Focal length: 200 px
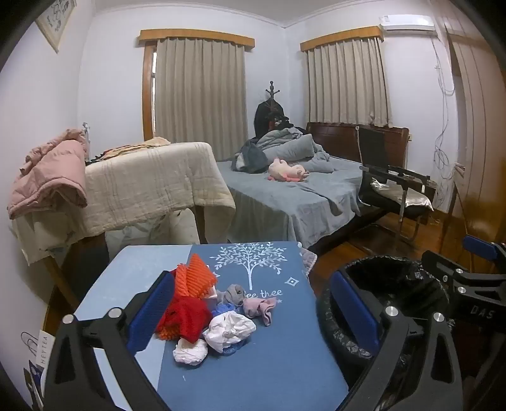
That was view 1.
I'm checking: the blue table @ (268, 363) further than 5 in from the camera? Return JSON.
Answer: {"estimate": true}
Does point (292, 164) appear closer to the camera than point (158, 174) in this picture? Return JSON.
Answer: {"estimate": false}
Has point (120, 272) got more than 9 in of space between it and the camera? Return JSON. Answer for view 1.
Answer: {"estimate": true}
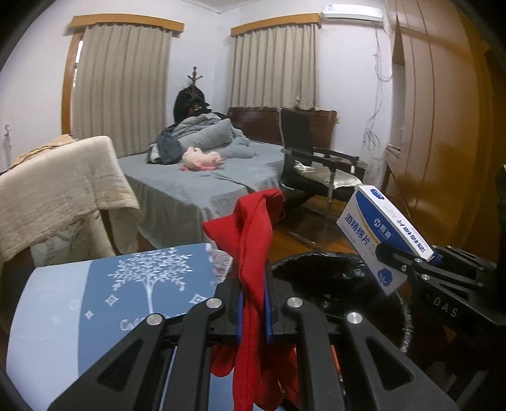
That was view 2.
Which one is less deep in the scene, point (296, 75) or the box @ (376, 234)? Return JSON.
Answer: {"estimate": "box @ (376, 234)"}
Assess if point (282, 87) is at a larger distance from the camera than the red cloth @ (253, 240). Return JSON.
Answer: {"estimate": true}
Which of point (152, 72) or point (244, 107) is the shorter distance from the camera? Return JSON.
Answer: {"estimate": "point (152, 72)"}
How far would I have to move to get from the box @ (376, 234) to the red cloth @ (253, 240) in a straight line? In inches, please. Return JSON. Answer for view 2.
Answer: {"estimate_in": 5.0}
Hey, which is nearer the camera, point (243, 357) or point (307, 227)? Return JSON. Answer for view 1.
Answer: {"estimate": "point (243, 357)"}
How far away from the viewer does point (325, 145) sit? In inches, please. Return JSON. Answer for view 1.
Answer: {"estimate_in": 112.1}
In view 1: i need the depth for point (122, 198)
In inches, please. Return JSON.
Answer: {"estimate_in": 25.4}
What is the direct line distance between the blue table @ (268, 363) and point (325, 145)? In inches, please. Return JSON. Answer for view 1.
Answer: {"estimate_in": 124.3}
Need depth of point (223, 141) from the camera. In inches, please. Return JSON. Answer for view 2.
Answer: {"estimate_in": 64.3}
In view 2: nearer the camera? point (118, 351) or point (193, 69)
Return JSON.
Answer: {"estimate": "point (118, 351)"}
